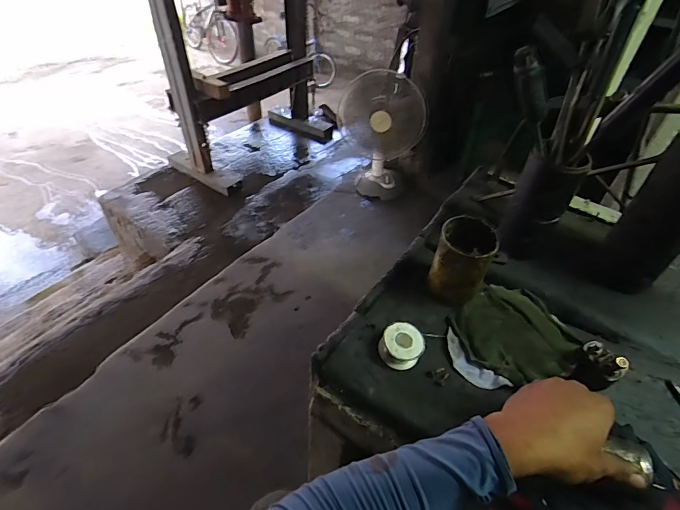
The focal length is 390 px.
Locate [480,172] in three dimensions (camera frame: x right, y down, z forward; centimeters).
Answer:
(30.6, -17.9, 83.5)

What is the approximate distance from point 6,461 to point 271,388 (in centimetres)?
75.3

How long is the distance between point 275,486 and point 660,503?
1122 millimetres

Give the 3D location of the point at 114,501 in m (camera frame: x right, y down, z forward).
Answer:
(-0.632, 0.698, 1.162)

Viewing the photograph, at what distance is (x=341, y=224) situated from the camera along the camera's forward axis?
218.2 centimetres

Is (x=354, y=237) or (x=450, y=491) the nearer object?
(x=450, y=491)

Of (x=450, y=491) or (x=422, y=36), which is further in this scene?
(x=422, y=36)

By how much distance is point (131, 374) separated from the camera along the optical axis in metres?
1.437

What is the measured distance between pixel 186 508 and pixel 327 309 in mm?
762

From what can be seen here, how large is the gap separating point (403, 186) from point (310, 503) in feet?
7.870

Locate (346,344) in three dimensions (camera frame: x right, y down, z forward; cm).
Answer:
(1.0, 11.6, 51.2)

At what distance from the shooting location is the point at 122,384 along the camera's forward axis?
4.614 feet

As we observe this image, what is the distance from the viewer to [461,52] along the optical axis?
1960 millimetres

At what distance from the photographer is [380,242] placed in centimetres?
194.5

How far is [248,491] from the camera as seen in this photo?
1.240 metres

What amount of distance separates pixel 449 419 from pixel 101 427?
126.8 cm

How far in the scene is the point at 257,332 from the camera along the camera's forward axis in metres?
1.557

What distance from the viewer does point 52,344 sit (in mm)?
1819

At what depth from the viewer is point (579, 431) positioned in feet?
1.060

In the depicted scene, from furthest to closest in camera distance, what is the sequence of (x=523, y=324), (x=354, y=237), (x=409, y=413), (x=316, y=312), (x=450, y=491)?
(x=354, y=237) > (x=316, y=312) > (x=523, y=324) > (x=409, y=413) > (x=450, y=491)

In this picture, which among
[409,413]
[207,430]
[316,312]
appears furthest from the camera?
[316,312]

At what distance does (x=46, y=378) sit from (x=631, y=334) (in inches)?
80.13

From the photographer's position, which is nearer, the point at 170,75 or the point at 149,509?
the point at 149,509
